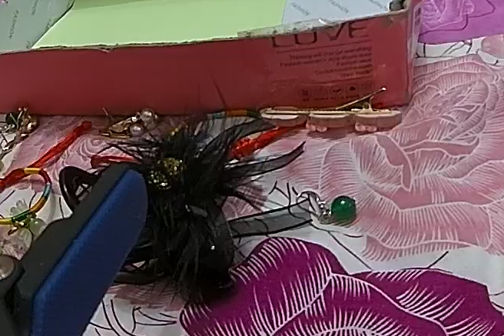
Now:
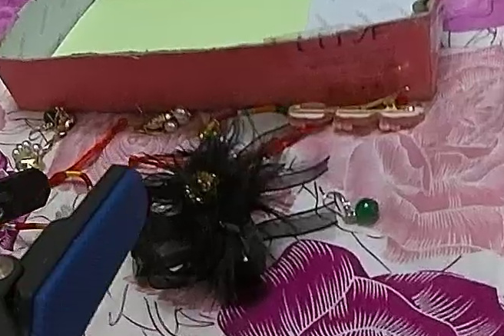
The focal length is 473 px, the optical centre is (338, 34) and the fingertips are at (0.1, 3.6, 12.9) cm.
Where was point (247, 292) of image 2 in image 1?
[213, 290]
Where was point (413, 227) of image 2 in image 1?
[394, 224]
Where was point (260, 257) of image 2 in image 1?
[228, 254]
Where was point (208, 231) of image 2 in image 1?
[172, 220]
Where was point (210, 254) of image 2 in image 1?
[174, 243]
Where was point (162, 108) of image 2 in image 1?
[128, 111]
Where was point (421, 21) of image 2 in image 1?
[398, 19]
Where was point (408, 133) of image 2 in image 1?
[385, 134]
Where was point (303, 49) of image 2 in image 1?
[277, 45]
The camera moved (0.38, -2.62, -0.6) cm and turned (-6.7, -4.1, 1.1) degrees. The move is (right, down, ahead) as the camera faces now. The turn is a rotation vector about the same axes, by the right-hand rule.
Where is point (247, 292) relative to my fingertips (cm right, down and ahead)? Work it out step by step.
Same point in image 1: (213, 290)
Lens distortion: noticeable, but triangulation still works here
Without the rotation = (213, 290) rotated by (6.7, 4.1, -1.1) degrees = (258, 221)
Disparity in y = 221 − 292 = -71 px
Pixels from centre = 221 − 34 = 187 px
Depth = (focal length × move down − pixels from centre × move ahead) ÷ disparity = (473 × (-2.62) − 187 × (-0.6)) ÷ (-71) = (-1239.26 − (-112.2)) ÷ (-71) = -1127.06 ÷ (-71) = 15.9 cm
Right of the camera ≈ -3.5 cm
Down from the camera ≈ 9.8 cm
From the fingertips = (right, down, depth) − fingertips = (-3.5, 9.8, 15.9) − (0.1, 3.6, 12.9) = (-3.6, 6.2, 3.0) cm
Would closing now pinch that exact spot? no
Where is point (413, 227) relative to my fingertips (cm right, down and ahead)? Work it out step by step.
Same point in image 1: (394, 224)
Lens distortion: noticeable, but triangulation still works here
Without the rotation = (394, 224) rotated by (6.7, 4.1, -1.1) degrees = (429, 163)
Disparity in y = 163 − 227 = -64 px
Pixels from centre = 163 − 34 = 129 px
Depth = (focal length × move down − pixels from centre × move ahead) ÷ disparity = (473 × (-2.62) − 129 × (-0.6)) ÷ (-64) = (-1239.26 − (-77.4)) ÷ (-64) = -1161.86 ÷ (-64) = 18.2 cm
Right of the camera ≈ 3.1 cm
Down from the camera ≈ 7.9 cm
From the fingertips = (right, down, depth) − fingertips = (3.1, 7.9, 18.2) − (0.1, 3.6, 12.9) = (3.0, 4.3, 5.3) cm
Would closing now pinch that exact spot? no
